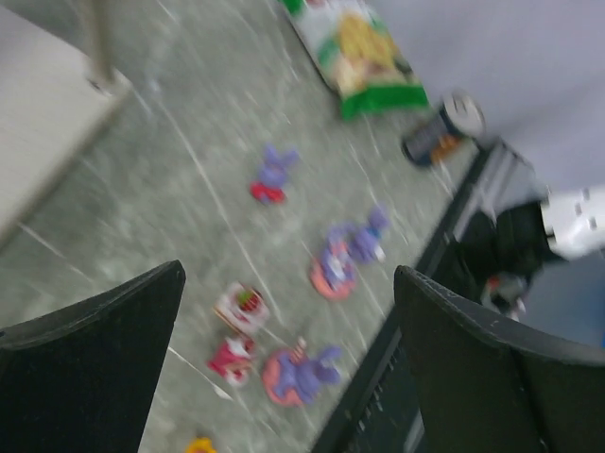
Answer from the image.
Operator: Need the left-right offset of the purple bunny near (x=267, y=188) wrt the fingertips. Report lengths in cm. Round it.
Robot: 4 cm to the left
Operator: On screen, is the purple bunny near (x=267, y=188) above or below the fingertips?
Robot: above
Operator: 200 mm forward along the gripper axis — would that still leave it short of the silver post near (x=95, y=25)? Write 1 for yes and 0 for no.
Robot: 1
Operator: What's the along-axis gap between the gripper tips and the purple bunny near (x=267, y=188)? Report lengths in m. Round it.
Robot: about 0.25 m
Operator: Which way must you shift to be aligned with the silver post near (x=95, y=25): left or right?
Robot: left
